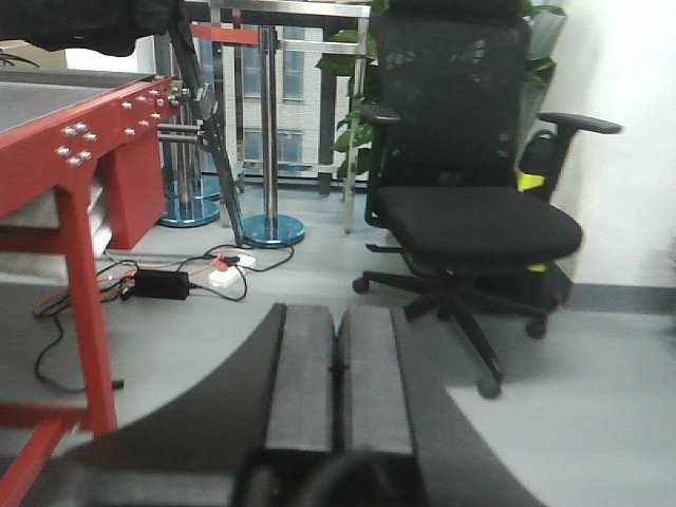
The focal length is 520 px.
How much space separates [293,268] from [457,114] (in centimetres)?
85.8

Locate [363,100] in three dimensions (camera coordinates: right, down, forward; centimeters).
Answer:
(15.1, -52.8, 216.9)

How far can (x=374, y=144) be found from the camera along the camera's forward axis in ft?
4.619

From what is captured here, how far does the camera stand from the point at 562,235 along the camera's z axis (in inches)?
51.56

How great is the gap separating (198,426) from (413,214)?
4.366 feet

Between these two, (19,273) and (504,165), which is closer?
(19,273)

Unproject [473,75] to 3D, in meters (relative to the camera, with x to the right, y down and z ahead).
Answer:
(0.440, -0.460, 1.583)

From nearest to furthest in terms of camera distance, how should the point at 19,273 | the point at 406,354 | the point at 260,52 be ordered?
the point at 406,354, the point at 19,273, the point at 260,52

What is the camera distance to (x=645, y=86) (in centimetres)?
155.3

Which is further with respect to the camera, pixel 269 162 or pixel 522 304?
pixel 269 162

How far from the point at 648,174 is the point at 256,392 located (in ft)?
6.112

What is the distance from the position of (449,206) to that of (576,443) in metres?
0.662

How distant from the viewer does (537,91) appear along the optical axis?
2.134 metres

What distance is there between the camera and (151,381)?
4.623 feet

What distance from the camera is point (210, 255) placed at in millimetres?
2075

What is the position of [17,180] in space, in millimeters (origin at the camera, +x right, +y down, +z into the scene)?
(-434, -67, 736)

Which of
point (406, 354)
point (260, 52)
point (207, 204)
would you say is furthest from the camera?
point (207, 204)

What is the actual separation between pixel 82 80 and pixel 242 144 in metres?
1.467

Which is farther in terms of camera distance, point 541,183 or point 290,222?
point 290,222

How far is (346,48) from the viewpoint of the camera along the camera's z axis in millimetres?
2108

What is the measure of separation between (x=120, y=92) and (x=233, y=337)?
80.9 cm

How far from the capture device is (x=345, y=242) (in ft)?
7.509

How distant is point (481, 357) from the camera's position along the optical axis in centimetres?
155.7
